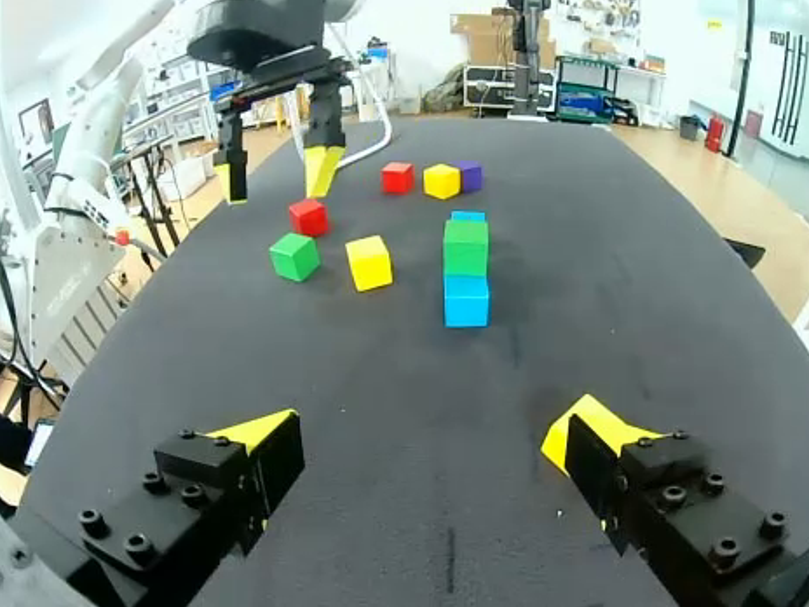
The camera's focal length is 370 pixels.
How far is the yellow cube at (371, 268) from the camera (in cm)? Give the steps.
True span: about 4.3 cm
Edge pixels: (365, 237), (376, 289)
Span in pixels = sqrt((376 - 365)^2 + (289 - 237)^2) = 53 px
Depth = focal length * true span / span in pixels = 370 * 4.3 / 53 = 30.0 cm
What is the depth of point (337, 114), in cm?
23.3
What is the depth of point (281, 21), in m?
0.191
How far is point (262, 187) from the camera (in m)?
0.483
